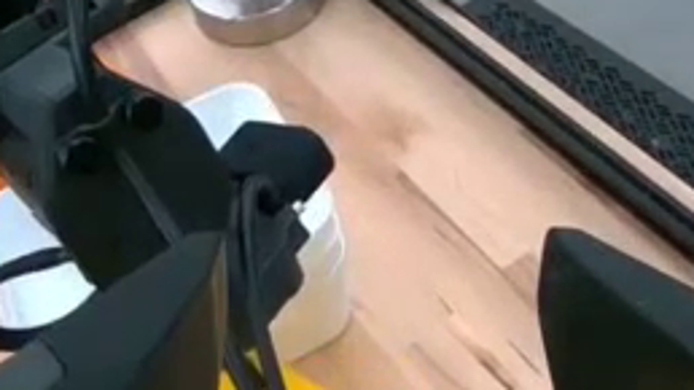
For this image, determine the depth of the point at [455, 369]. Report lengths in m.
=> 0.57
Tell me the distance from the viewpoint to the point at [254, 205]. Report lengths in m.
=> 0.35
Determine whether the point at [477, 143] is positioned at a distance of less than 1 m from the camera. Answer yes or no.
=> Yes.
